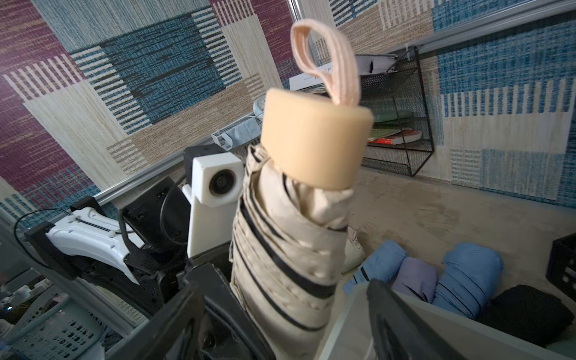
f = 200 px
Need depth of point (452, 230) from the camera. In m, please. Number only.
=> 0.497
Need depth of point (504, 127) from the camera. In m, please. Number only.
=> 0.476
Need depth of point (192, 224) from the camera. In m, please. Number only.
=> 0.149
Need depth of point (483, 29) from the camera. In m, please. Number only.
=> 0.392
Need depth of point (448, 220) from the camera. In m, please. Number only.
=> 0.521
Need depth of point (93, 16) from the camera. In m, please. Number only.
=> 0.514
